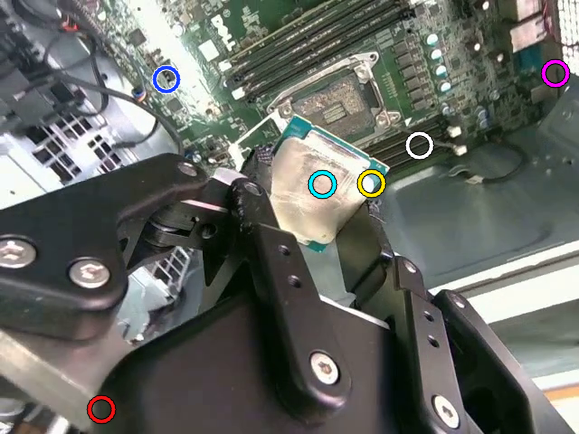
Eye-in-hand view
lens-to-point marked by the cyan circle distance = 6 inches
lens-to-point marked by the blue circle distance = 12 inches
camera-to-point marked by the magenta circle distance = 11 inches
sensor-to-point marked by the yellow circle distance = 6 inches
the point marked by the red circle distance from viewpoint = 2 inches
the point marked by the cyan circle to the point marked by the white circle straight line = 9 inches
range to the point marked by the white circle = 13 inches
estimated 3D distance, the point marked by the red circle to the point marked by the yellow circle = 5 inches
